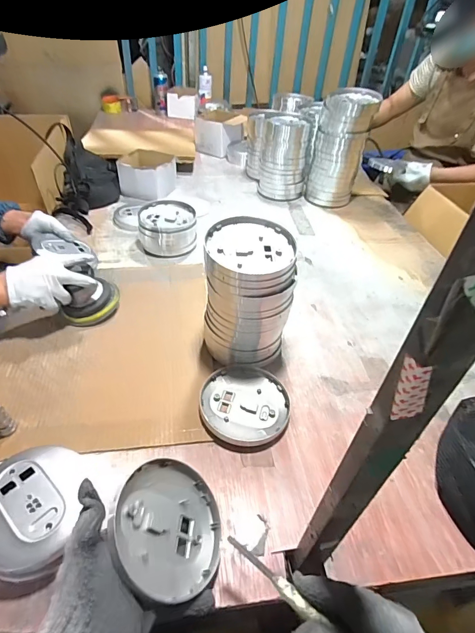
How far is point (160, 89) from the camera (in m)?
1.619
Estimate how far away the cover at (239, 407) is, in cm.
58.5
